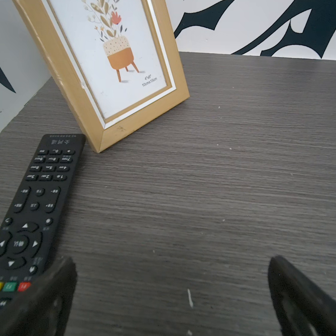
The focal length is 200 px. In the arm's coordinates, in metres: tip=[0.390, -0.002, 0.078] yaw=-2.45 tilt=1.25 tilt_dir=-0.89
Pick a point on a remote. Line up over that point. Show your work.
Remote: at (25, 225)
Where the gripper would land: (168, 300)
Gap right in the image ≈ -0.111 m
Gap up in the image ≈ 0.044 m
Image right, in the arm's axes = (cos(yaw), sin(yaw)) = (cos(-2.45), sin(-2.45)) = (-0.770, -0.638)
Image up, in the arm's axes = (-sin(yaw), cos(yaw)) = (0.638, -0.770)
Move = gap right × image right + gap up × image up = -0.111 × (-0.770, -0.638) + 0.044 × (0.638, -0.770) = (0.114, 0.037) m
New position = tip + move = (0.390, -0.002) + (0.114, 0.037) = (0.504, 0.035) m
Length of the move = √(0.114² + 0.037²) = 0.120 m
Lined up before moving (within 0.02 m)? 0.120 ≥ 0.02, so no
